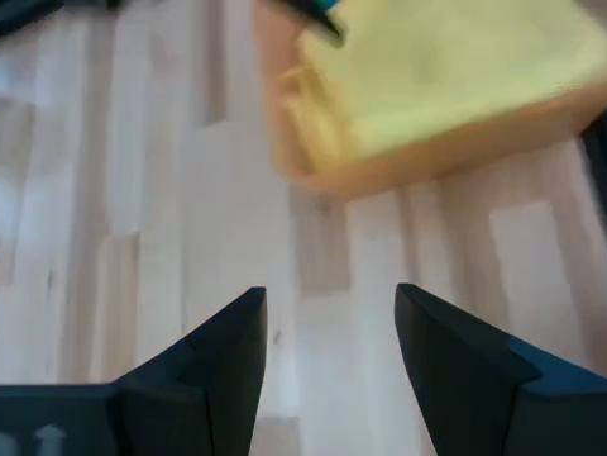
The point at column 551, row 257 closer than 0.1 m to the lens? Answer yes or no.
No
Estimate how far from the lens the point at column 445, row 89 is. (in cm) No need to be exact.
22 cm
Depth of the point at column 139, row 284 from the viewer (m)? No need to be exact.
0.33 m
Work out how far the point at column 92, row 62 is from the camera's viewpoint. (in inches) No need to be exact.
17 in
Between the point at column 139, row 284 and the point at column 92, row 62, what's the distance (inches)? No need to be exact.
10 in
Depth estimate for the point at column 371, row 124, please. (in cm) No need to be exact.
23 cm
